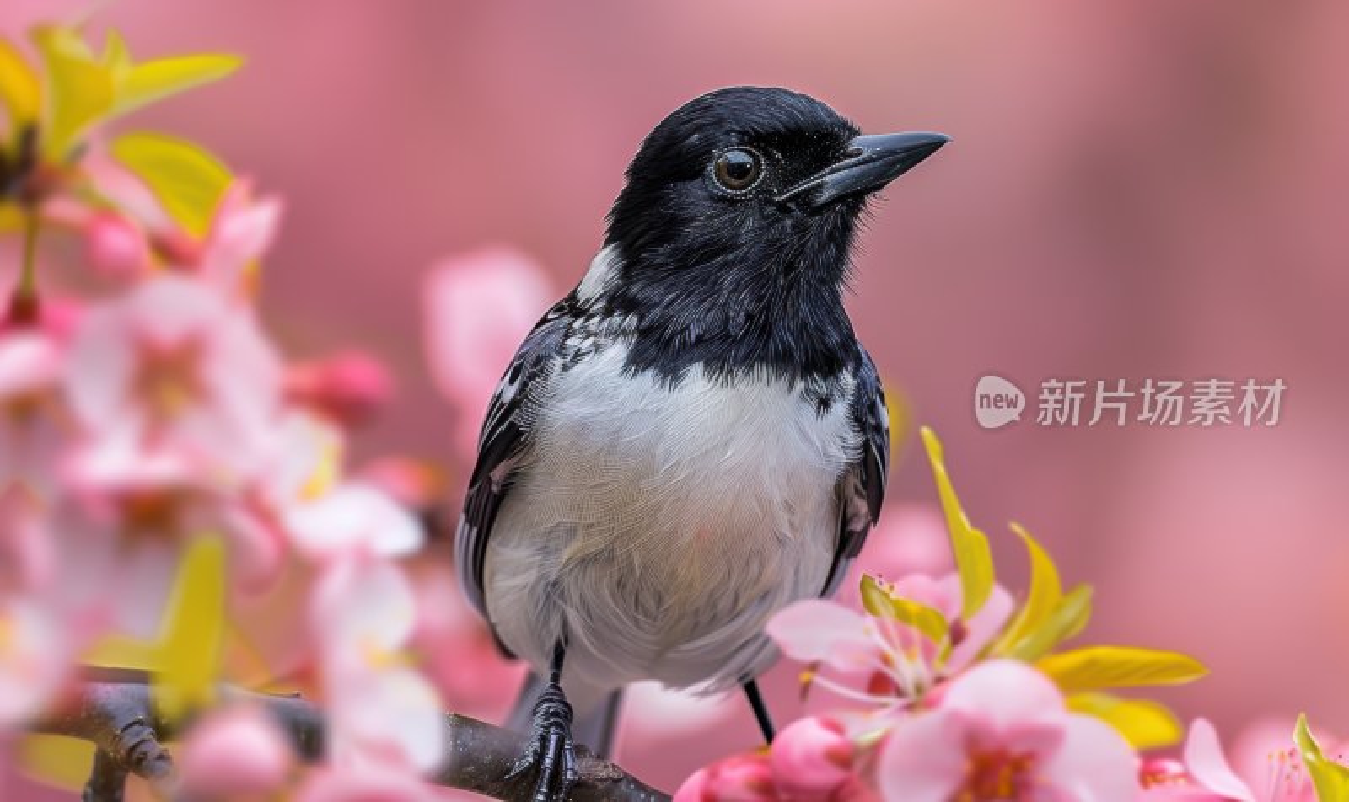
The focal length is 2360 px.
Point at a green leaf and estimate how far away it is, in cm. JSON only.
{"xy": [962, 536], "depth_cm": 30.7}
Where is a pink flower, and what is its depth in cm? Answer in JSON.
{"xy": [886, 641], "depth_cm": 31.8}
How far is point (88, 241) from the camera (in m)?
0.275
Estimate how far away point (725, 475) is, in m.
0.398
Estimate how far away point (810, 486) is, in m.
0.407
